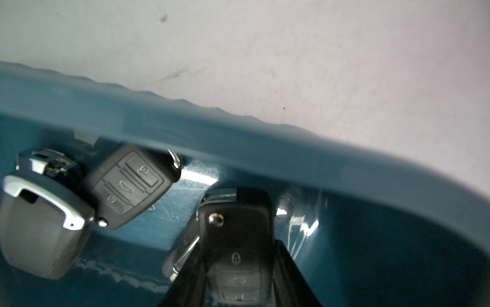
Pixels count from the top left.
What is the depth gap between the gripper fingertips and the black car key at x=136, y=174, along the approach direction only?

1.0 cm.

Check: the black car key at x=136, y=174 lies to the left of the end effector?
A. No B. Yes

B.

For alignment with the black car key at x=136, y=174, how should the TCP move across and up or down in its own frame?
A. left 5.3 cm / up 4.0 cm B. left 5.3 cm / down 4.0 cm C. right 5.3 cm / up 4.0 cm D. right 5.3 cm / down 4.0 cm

A.

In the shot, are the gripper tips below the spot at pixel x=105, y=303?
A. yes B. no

B.

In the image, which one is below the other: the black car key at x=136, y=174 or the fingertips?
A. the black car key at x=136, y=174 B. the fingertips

B.

